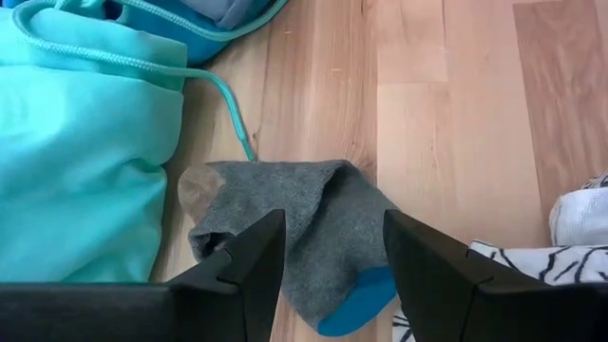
Moving the teal garment at pixel (x=93, y=74) toward the sock at pixel (x=579, y=213): is that a move to the left or to the right in this view? Right
Work out the camera-relative left/right, up/down and forward/back move that takes the teal garment at pixel (x=93, y=74) to the spot where the grey garment at pixel (x=334, y=204) is. Roughly is fine. Right 12 cm, down 7 cm, forward 2 cm
To land on the teal garment at pixel (x=93, y=74), should the sock at pixel (x=579, y=213) move up or down on screen? Up
